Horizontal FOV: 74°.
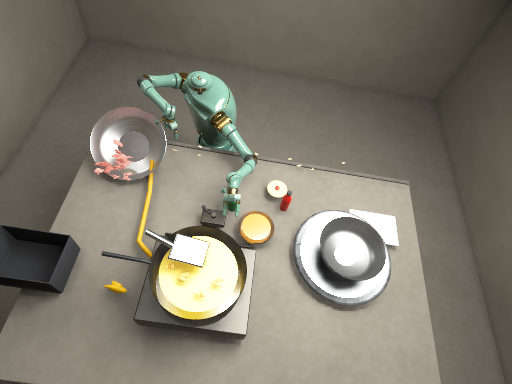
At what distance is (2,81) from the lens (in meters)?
2.865

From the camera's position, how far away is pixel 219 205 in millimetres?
2223

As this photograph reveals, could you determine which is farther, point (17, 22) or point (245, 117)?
point (245, 117)

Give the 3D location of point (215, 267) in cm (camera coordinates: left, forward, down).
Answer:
(19.9, 166.8, 37.0)

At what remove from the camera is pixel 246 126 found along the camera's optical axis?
12.193 feet

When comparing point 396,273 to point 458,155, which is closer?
point 396,273

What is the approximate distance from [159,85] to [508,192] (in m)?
2.987

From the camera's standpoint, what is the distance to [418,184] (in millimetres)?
3602

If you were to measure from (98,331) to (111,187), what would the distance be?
2.872 feet

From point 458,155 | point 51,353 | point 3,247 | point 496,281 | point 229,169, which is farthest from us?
point 458,155

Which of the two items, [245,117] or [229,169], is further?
[245,117]

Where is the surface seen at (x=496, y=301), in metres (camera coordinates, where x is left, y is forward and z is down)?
(-2.028, 2.868, 0.923)

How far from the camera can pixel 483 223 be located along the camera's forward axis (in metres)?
3.162

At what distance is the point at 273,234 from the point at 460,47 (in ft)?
10.566

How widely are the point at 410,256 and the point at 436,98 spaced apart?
2.952m

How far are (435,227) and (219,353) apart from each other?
2558 millimetres

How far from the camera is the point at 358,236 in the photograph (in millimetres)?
2149

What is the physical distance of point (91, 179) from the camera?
2.201 m

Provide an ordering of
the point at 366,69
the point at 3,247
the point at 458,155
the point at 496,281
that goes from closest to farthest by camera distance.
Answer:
the point at 3,247 → the point at 496,281 → the point at 458,155 → the point at 366,69

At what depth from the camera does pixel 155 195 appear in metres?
2.200

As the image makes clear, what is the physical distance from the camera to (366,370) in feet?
5.950

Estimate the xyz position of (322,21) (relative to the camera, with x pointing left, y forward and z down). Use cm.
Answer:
(-71.2, 364.4, -182.6)

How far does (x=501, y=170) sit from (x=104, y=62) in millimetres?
4268
